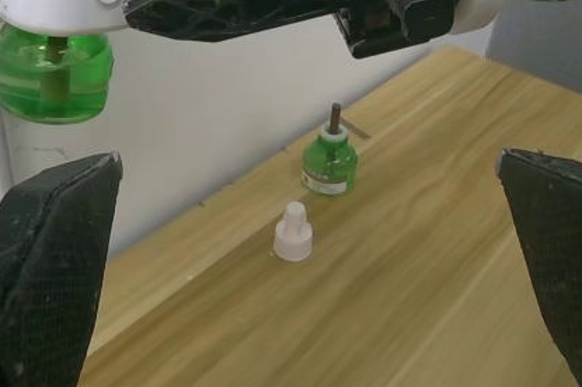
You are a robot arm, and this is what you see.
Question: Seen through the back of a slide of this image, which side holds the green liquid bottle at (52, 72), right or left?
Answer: right

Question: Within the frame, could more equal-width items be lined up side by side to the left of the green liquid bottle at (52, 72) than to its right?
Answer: no

